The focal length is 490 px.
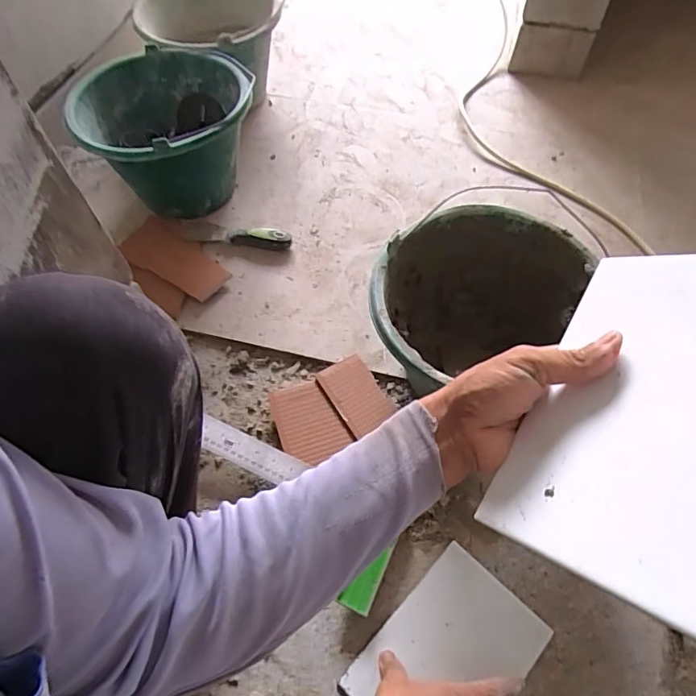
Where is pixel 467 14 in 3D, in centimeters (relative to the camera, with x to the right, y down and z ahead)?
(27.6, -76.8, 112.5)

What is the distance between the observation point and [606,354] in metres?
0.281

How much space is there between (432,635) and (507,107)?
98.6 centimetres

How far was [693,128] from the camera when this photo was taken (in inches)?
38.70

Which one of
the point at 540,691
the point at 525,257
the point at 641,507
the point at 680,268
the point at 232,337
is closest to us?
the point at 641,507

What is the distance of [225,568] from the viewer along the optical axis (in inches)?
11.66

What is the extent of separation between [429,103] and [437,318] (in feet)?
1.803

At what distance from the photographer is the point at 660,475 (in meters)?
0.244

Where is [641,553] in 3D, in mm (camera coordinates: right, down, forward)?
(137, 95, 227)

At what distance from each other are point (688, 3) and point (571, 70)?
10.56 inches

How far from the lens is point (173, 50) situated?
0.769m

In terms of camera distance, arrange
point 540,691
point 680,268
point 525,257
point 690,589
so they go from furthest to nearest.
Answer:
1. point 525,257
2. point 540,691
3. point 680,268
4. point 690,589

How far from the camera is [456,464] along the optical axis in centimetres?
31.3

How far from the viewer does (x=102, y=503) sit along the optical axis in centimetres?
26.4

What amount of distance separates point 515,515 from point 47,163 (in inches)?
19.83

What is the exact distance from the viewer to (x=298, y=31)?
1.142 meters

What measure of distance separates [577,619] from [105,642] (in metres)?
0.502

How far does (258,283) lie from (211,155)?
0.199m

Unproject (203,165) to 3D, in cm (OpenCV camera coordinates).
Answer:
(-21.6, -27.3, 73.0)

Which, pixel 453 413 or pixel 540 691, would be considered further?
pixel 540 691

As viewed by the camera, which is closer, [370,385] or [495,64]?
[370,385]

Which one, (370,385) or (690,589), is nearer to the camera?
(690,589)

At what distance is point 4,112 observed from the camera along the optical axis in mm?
408
